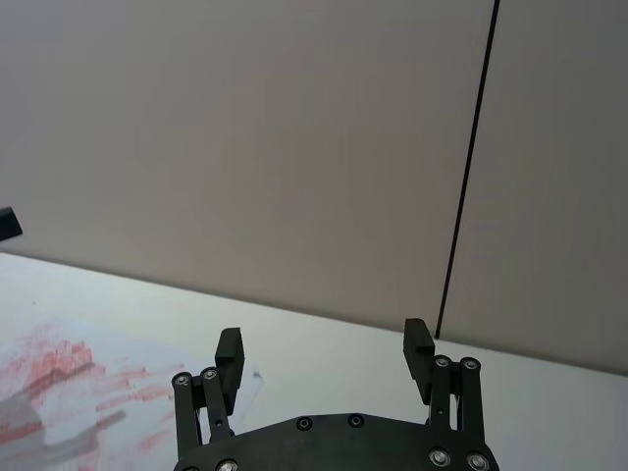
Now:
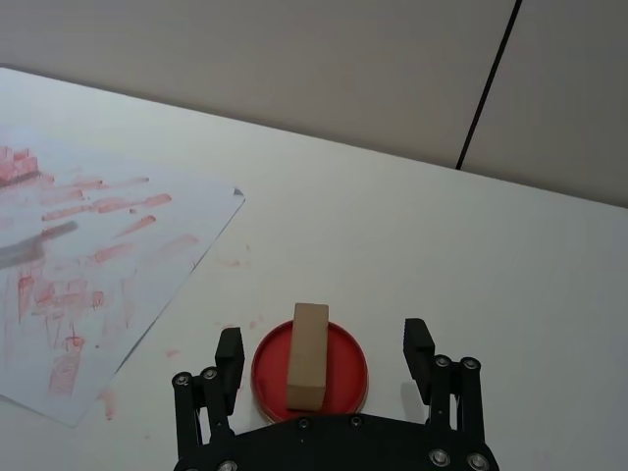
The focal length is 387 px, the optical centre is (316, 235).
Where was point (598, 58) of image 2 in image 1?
[526, 257]
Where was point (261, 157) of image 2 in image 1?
[274, 339]
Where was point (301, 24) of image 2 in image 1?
[304, 235]
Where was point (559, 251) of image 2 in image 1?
[530, 415]
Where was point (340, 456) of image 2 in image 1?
on the gripper
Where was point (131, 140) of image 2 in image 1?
[167, 328]
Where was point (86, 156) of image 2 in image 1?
[131, 346]
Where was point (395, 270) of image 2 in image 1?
hidden
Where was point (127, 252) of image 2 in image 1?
[168, 439]
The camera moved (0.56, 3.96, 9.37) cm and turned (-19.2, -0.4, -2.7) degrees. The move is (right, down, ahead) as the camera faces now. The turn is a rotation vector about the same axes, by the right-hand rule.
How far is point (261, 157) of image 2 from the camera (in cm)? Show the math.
In image 1: (274, 339)
Lens distortion: small
With the camera's turn undone = (274, 339) rotated by (19.2, 0.4, 2.7) degrees = (276, 205)
Parallax in y = 205 - 157 = 48 px
Pixels from centre = 205 - 235 = -30 px
Depth = (focal length * move down - pixels from centre * move ahead) / parallax = (387 * 3.96 - (-30) * 9.37) / 48 = (1532.52 - (-281.1)) / 48 = 1813.62 / 48 = 37.8 cm
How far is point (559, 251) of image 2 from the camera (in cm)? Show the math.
In image 1: (530, 415)
Lens distortion: small
With the camera's turn undone = (530, 415) rotated by (19.2, 0.4, 2.7) degrees = (508, 283)
Parallax in x = 508 - 559 = -51 px
Pixels from centre = 508 - 316 = 192 px
Depth = (focal length * move right - pixels from centre * move ahead) / parallax = (387 * 0.56 - 192 * 9.37) / (-51) = (216.72 - 1799.04) / (-51) = -1582.32 / (-51) = 31.0 cm
